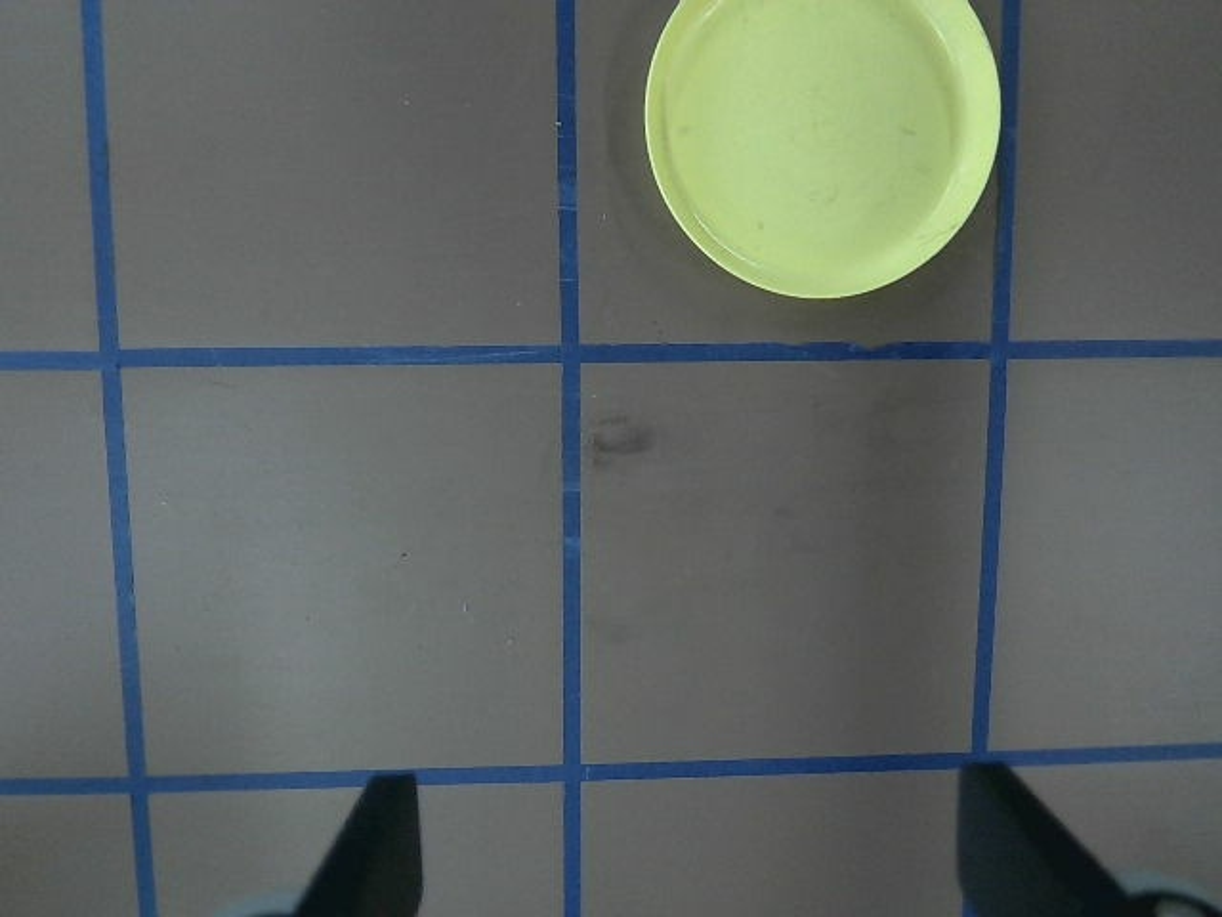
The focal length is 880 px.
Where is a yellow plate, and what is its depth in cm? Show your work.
Pixel: (821, 132)
Edge pixels: (650, 149), (995, 149)
Span in pixels = 995 - 650 = 345 px
Actual span ≈ 18.2 cm
Depth = focal length · actual span / span in pixels = 880 · 18.2 / 345 = 46.4 cm
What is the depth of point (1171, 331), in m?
0.495
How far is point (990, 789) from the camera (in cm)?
13.4
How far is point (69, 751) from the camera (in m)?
0.496
